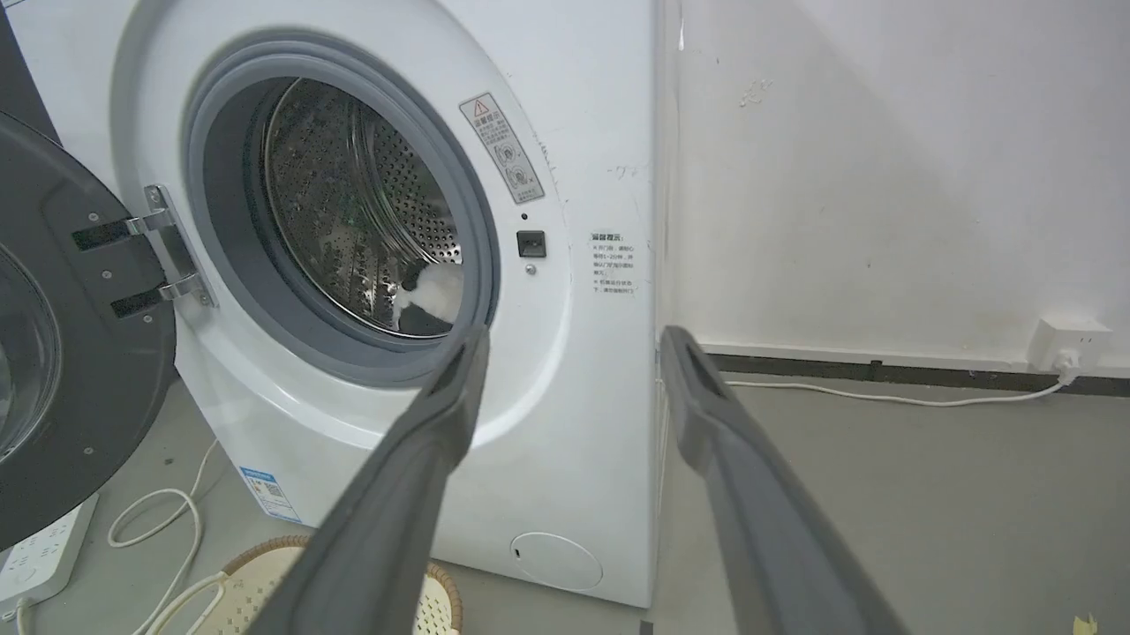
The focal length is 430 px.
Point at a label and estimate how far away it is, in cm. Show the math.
Location: (484, 115)
Edge pixels: (474, 98), (534, 200)
Size in pixels = sqrt((534 - 474)^2 + (200 - 98)^2) = 118 px
Real size: about 8.1 cm
Distance = focal length * real size / size in pixels = 430 * 8.1 / 118 = 29.5 cm
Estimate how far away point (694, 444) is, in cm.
8.7
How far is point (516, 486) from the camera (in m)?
0.460
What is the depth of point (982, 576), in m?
0.515
